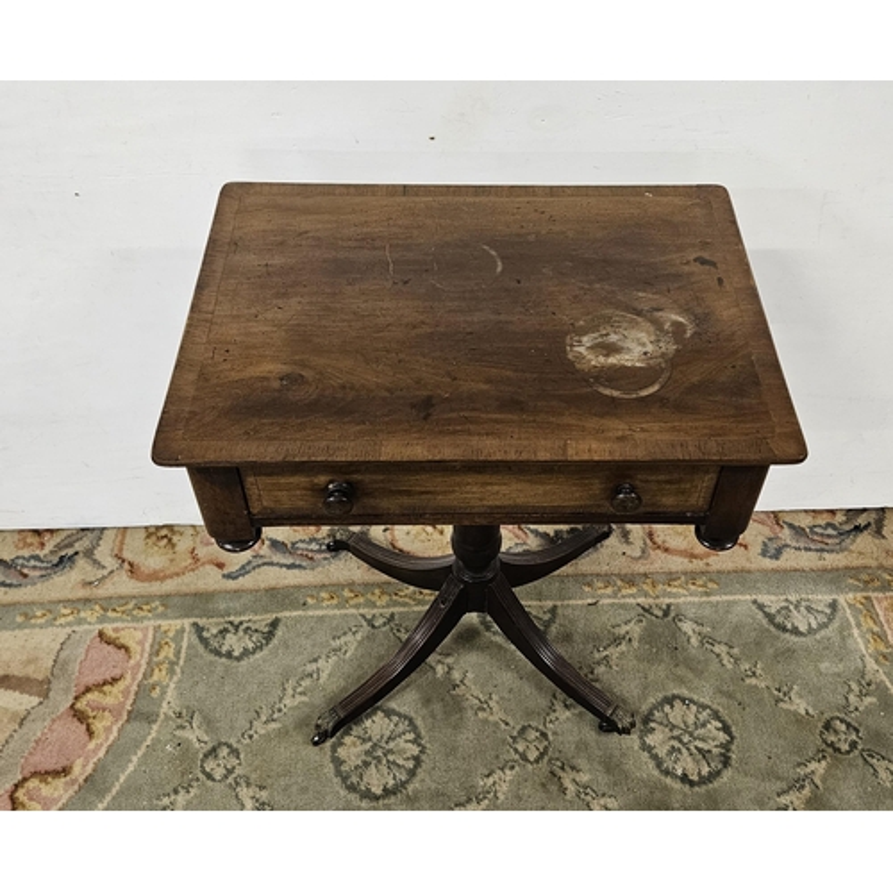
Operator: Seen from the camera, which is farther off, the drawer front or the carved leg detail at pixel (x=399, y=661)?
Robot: the carved leg detail
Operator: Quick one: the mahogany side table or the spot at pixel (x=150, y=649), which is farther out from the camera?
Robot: the spot at pixel (x=150, y=649)
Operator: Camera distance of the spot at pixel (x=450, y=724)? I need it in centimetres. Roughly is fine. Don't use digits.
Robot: one hundred seventy-eight centimetres
